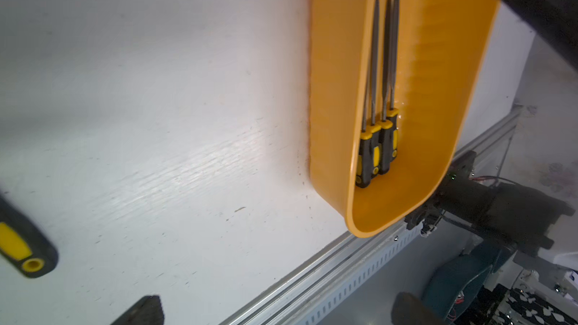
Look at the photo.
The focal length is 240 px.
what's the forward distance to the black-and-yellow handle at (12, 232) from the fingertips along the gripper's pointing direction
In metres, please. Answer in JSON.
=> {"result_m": 0.034}
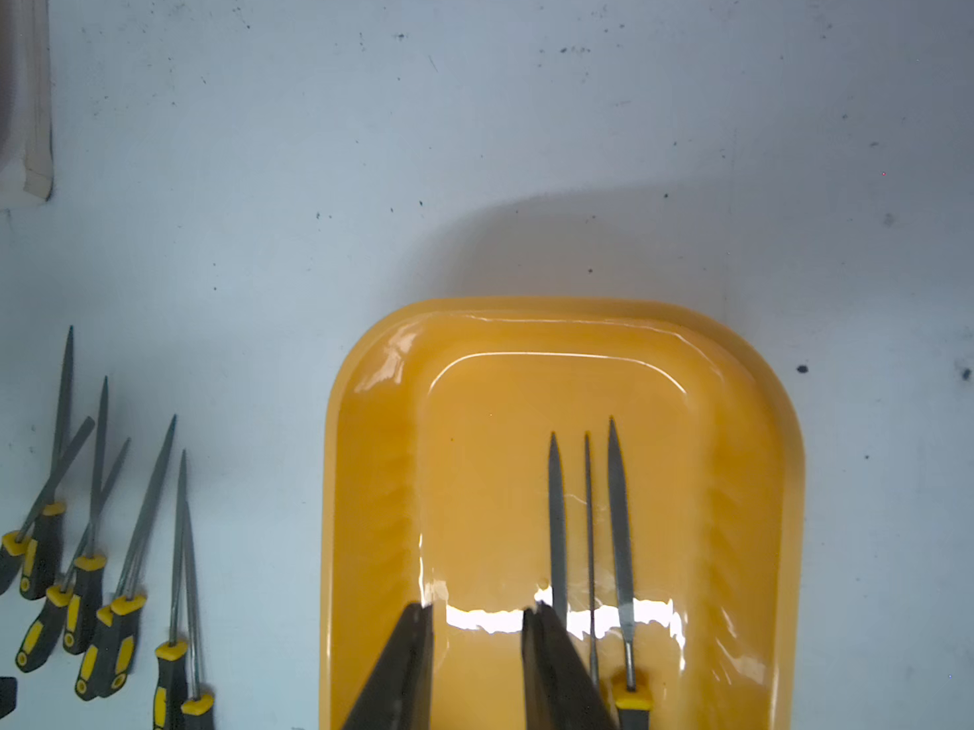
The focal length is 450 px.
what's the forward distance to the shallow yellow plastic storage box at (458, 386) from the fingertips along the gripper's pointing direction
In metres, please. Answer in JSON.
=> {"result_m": 0.140}
